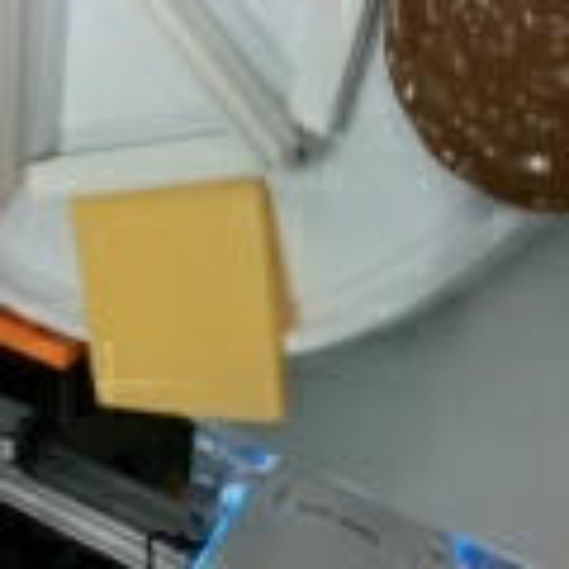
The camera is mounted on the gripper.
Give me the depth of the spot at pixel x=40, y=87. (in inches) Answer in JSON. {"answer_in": 7.5}
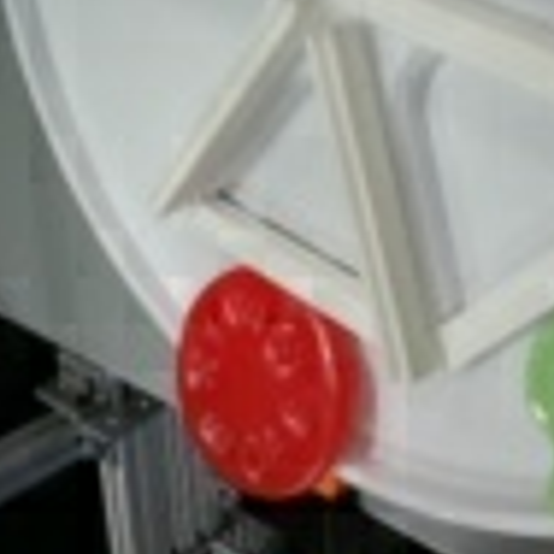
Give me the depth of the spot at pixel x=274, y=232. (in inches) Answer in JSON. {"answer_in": 9.5}
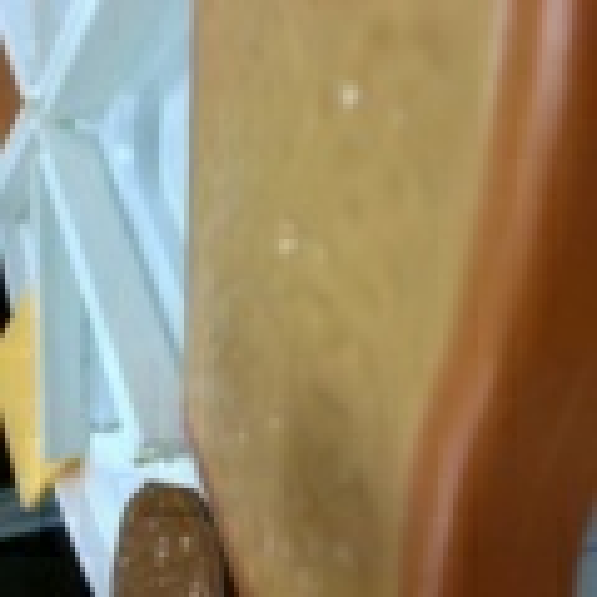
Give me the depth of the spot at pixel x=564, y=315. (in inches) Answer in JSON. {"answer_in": 1.6}
